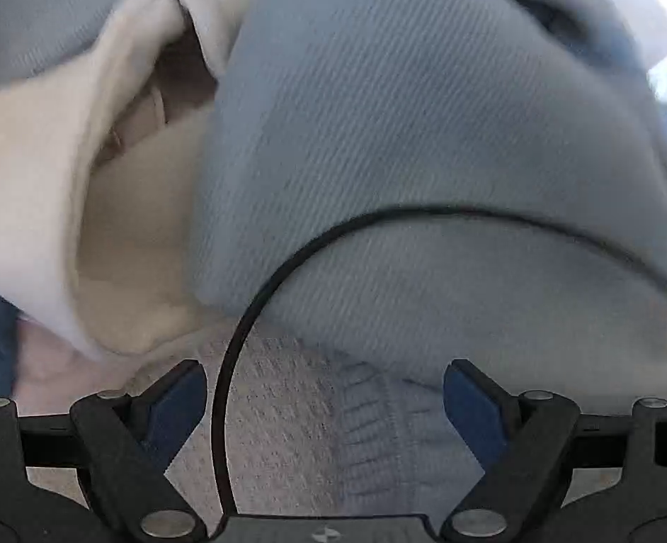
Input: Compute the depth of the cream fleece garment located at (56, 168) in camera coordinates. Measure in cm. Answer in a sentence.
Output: The camera is 14.4 cm from the cream fleece garment located at (56, 168).
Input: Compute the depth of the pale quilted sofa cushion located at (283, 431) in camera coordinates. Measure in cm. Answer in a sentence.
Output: The camera is 21.4 cm from the pale quilted sofa cushion located at (283, 431).
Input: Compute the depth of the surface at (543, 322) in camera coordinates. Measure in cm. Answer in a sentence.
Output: The camera is 18.0 cm from the surface at (543, 322).
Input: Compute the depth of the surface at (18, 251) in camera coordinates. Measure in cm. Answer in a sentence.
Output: The camera is 14.3 cm from the surface at (18, 251).
